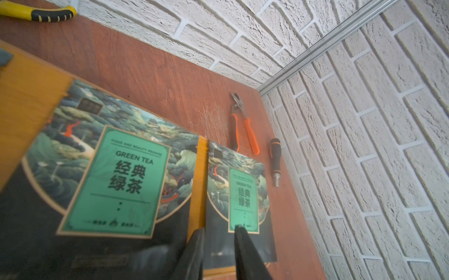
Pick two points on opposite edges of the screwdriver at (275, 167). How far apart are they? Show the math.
Actual span: about 14.6 cm
Edge pixels: (275, 138), (275, 186)
Apparent span = 186 - 138 = 48 px
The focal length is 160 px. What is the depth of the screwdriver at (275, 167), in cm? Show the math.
Depth = focal length * actual span / apparent span = 160 * 14.6 / 48 = 48.7 cm
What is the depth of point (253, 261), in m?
0.065
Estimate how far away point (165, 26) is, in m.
0.335
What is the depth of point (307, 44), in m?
0.517
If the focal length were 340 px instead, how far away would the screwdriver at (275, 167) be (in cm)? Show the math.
Depth = focal length * actual span / apparent span = 340 * 14.6 / 48 = 103.4 cm
